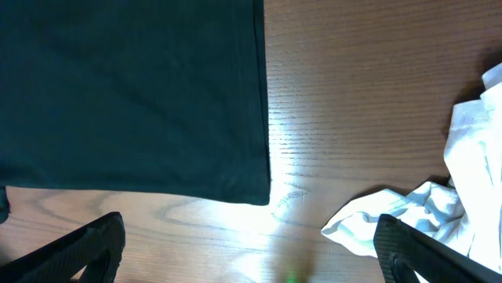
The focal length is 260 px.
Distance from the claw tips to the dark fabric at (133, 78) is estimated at 20.9 centimetres.
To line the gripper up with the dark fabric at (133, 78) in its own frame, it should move 11.2 centimetres left and 2.4 centimetres up.
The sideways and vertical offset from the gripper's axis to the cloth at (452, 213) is 18.3 centimetres right and 8.3 centimetres down.
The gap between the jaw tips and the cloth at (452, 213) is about 22.8 centimetres.
